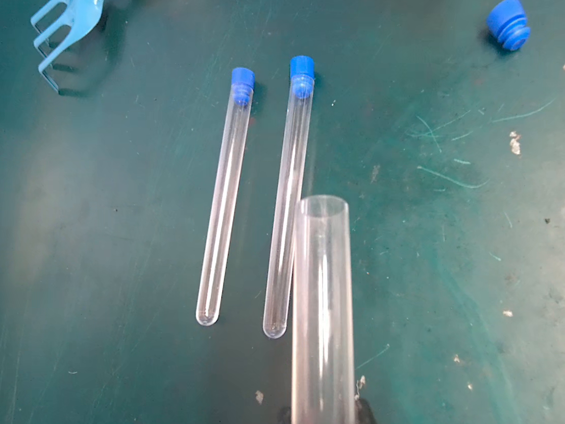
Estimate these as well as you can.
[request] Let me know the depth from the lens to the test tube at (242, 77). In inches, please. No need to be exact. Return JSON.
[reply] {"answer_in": 9}
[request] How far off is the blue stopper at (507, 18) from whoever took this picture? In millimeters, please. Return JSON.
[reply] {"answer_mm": 170}
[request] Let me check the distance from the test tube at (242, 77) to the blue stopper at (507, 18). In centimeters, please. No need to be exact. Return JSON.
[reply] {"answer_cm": 16}
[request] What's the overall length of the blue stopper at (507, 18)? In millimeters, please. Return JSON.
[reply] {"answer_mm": 23}
